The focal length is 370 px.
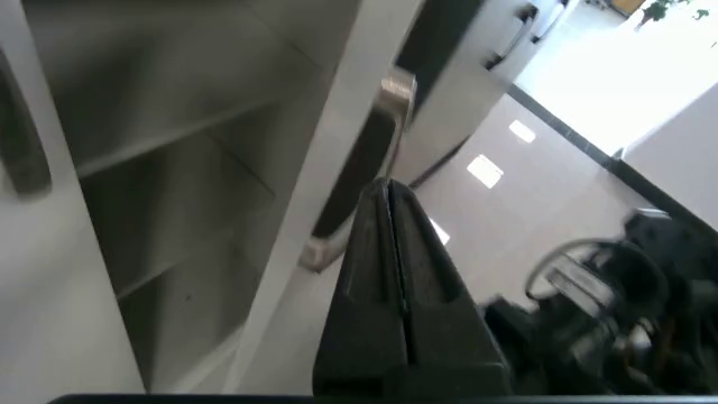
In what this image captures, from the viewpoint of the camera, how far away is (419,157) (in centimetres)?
81.8

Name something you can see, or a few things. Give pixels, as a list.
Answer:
- inner shelves (155, 143)
- handle (381, 124)

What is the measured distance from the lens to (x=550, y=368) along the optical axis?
289mm
